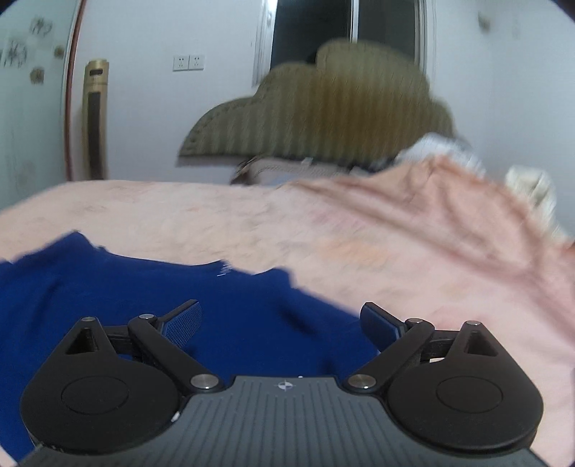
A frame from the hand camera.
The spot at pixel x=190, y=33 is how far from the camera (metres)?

1.052 metres

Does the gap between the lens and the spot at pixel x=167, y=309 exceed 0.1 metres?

Yes

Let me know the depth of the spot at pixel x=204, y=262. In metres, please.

0.321 metres

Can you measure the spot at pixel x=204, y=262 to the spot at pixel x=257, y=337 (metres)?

0.147 metres

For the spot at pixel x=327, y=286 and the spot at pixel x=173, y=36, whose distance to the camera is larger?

The spot at pixel x=173, y=36

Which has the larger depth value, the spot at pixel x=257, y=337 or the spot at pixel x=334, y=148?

The spot at pixel x=334, y=148

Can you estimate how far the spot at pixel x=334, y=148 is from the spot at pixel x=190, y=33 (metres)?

1.072 metres

